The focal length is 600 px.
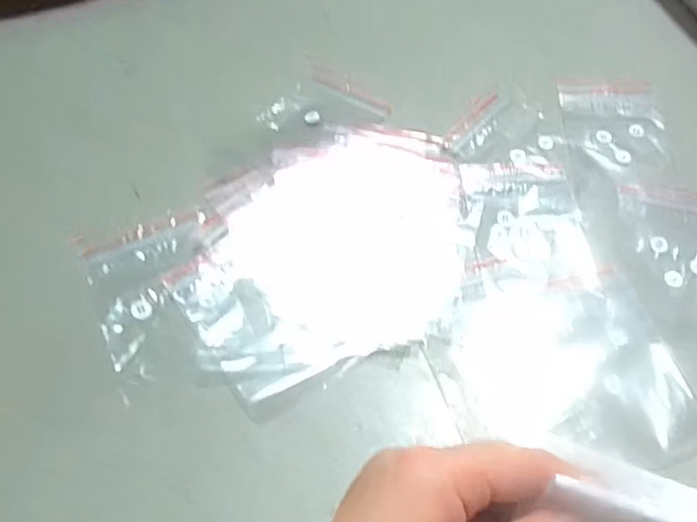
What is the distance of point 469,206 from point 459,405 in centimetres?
12.7

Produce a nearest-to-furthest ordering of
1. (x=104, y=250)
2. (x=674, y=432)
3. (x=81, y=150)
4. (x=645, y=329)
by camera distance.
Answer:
(x=674, y=432), (x=645, y=329), (x=104, y=250), (x=81, y=150)

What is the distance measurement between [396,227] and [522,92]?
15.3 centimetres

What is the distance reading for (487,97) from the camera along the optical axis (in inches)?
16.47

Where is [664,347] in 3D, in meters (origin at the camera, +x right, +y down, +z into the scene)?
(0.168, 0.046, 0.299)

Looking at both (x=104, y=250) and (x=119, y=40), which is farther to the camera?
(x=119, y=40)

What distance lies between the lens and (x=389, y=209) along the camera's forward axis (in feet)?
1.175

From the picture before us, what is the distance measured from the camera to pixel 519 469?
0.217 m

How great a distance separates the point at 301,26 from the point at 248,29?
39 millimetres

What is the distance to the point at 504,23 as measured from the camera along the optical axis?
45.5cm

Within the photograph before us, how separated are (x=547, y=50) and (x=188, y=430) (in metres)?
0.356

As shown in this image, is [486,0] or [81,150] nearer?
[81,150]

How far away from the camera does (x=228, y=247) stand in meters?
0.356

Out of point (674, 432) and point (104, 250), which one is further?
point (104, 250)

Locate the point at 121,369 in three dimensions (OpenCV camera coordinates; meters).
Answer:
(-0.114, 0.056, 0.321)

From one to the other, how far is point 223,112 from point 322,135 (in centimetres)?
7.1

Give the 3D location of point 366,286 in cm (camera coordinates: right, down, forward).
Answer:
(1.1, 1.5, 33.8)

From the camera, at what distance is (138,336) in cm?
33.2

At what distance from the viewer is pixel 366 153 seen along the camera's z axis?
0.385 meters

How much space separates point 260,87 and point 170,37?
0.090m

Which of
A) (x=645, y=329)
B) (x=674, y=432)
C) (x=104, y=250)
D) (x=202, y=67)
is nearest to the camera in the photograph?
(x=674, y=432)

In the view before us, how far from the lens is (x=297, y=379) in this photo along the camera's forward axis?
0.311 metres

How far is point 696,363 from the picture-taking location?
0.965 ft
